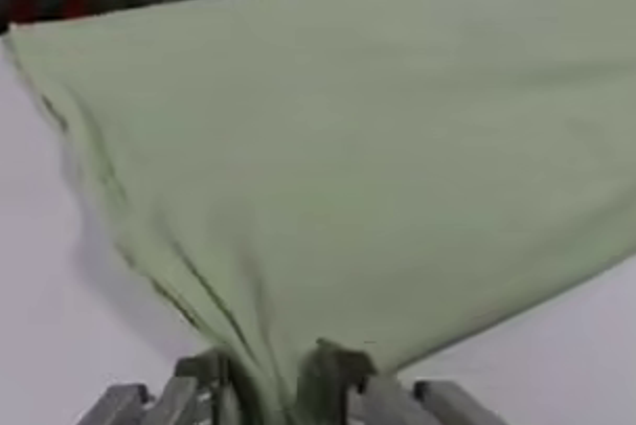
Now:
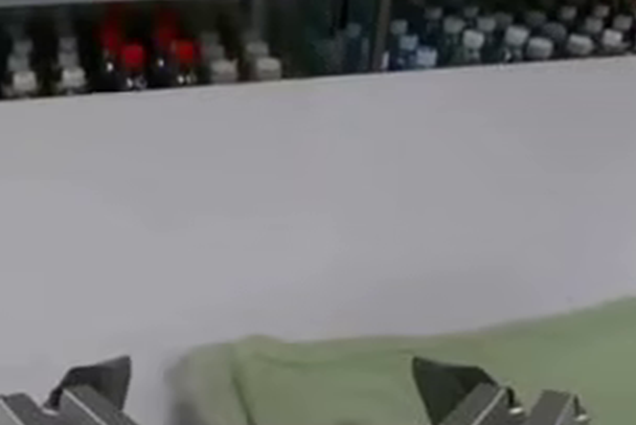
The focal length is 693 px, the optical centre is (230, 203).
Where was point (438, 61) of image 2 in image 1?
hidden
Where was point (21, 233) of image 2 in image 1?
out of view
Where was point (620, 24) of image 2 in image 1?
out of view
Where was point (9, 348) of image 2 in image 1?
out of view
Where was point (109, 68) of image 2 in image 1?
hidden
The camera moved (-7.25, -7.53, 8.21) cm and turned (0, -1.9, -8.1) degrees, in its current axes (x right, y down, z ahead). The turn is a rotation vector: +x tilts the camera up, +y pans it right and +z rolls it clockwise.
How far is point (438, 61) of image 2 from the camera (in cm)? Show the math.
Match in image 1: hidden, so can't triangulate
Depth: about 115.5 cm
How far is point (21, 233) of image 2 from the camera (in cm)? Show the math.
Match in image 1: out of view, so can't triangulate
Depth: about 32.2 cm
